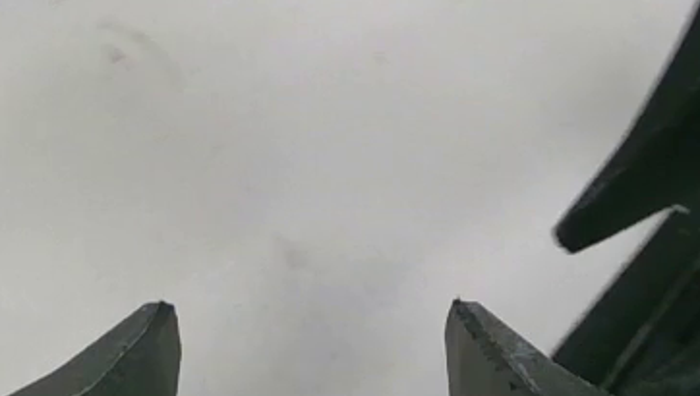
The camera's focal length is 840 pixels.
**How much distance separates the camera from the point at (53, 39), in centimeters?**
It's roughly 35.9 centimeters from the lens.

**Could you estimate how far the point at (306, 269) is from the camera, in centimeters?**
Maybe 36.4 centimeters.

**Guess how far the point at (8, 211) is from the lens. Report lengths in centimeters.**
31.5 centimeters from the camera.

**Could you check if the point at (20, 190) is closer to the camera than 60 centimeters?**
Yes

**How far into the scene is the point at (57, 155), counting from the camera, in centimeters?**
33.5 centimeters, roughly.

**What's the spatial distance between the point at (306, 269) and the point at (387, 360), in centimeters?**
The distance is about 5.3 centimeters.

